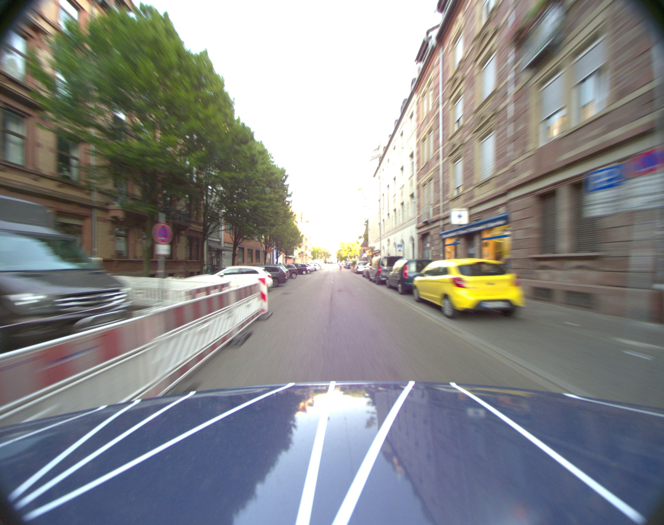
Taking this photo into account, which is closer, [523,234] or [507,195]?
[523,234]

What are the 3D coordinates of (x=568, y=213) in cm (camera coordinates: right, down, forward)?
(671, -148, 666)

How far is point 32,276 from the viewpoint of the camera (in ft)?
13.7

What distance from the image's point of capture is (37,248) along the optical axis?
4557 millimetres

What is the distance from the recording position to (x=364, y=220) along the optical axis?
56.9m

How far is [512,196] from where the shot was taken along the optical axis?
864 centimetres

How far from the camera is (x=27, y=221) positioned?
16.0ft

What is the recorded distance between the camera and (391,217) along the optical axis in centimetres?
2804

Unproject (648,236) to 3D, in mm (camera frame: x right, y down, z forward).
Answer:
(6605, -604, 4886)

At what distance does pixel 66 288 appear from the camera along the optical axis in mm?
4289

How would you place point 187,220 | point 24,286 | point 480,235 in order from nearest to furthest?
point 24,286 → point 480,235 → point 187,220

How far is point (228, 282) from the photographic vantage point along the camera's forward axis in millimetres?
11634

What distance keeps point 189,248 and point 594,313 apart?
90.1 feet

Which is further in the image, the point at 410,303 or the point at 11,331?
the point at 410,303

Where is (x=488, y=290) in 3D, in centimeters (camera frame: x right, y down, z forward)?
(368, 59, 552)

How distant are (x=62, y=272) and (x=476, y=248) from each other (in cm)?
1392

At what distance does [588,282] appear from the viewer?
6.10m

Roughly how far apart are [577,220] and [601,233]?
92 cm

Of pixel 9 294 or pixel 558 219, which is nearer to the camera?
pixel 9 294

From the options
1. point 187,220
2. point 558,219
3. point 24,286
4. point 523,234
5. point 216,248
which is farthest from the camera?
point 216,248

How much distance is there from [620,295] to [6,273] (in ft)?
43.8

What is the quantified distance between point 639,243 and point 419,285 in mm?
4847

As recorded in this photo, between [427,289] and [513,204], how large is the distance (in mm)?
4959
